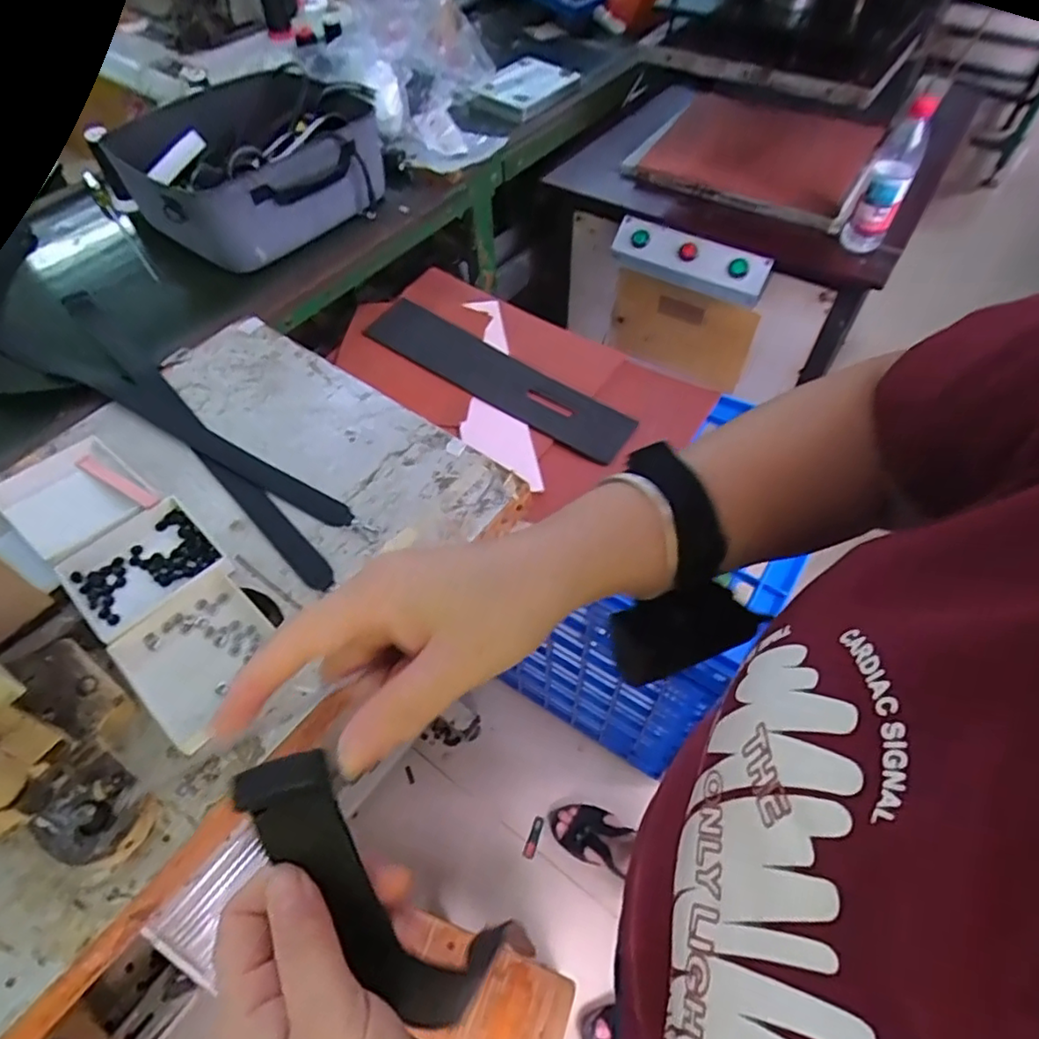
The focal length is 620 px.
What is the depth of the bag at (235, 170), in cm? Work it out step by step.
Endpoints: (121, 202), (364, 95)
Actual size ≈ 43.8 cm
Size in the image = √((364 − 121)² + (202 − 95)²) = 266 px
Depth = focal length × actual size / size in the image = 620 × 43.8 / 266 = 102.1 cm
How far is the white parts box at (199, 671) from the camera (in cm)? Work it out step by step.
Endpoints: (146, 710), (265, 616)
Actual size ≈ 14.5 cm
Size in the image = √((265 − 146)² + (710 − 616)²) = 152 px
Depth = focal length × actual size / size in the image = 620 × 14.5 / 152 = 59.1 cm
